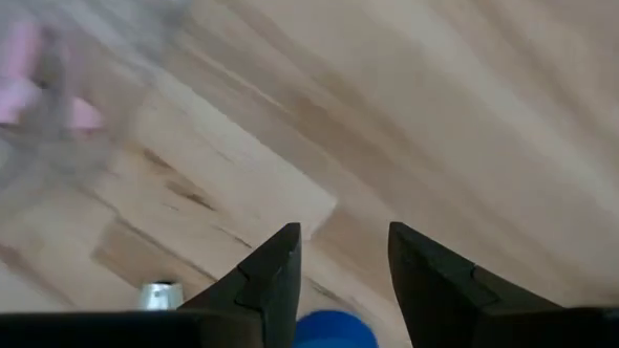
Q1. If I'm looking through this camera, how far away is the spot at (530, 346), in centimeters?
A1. About 4.6 centimeters from the camera.

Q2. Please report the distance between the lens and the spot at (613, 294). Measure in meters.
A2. 0.178 meters from the camera.

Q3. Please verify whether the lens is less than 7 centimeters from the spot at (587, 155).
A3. no

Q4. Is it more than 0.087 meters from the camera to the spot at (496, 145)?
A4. yes

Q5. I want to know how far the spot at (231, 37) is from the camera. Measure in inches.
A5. 6.9 inches, roughly.

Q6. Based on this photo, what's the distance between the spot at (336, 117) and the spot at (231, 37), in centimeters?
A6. It comes to 6.7 centimeters.

